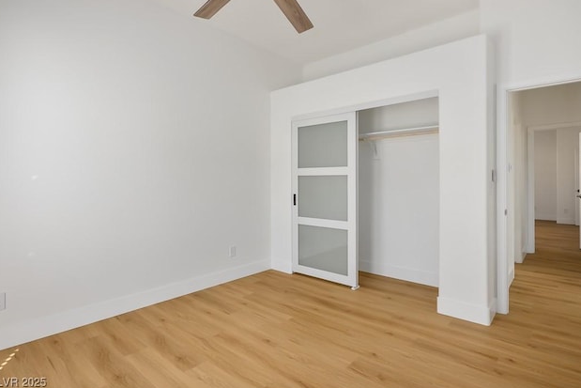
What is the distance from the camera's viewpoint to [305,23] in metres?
2.62

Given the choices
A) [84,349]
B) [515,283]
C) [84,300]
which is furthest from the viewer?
[515,283]

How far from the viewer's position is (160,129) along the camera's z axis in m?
3.35

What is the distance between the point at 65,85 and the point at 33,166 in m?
0.73

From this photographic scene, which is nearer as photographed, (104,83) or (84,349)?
(84,349)

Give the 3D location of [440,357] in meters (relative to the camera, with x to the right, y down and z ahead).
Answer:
(1.05, 1.14, 2.22)

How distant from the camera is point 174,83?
3445 mm

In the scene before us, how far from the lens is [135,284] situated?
3.18m

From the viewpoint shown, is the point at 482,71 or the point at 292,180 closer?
the point at 482,71

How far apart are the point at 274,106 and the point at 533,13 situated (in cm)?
294

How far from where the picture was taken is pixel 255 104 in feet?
14.2

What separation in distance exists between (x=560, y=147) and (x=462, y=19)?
7.16 metres

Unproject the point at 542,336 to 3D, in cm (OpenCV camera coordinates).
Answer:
(197, 112, 248)

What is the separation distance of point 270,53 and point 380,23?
156 centimetres

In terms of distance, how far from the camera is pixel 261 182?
4.41 meters

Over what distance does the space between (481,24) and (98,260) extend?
4.34 m

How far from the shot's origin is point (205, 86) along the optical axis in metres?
3.73

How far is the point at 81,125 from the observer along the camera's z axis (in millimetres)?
2807

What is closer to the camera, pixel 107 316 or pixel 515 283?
pixel 107 316

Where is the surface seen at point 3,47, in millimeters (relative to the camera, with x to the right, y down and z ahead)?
(-2157, -1101, 2416)

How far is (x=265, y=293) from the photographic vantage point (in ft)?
11.7

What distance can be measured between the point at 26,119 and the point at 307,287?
121 inches

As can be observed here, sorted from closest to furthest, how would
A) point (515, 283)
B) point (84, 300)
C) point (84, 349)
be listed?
point (84, 349), point (84, 300), point (515, 283)
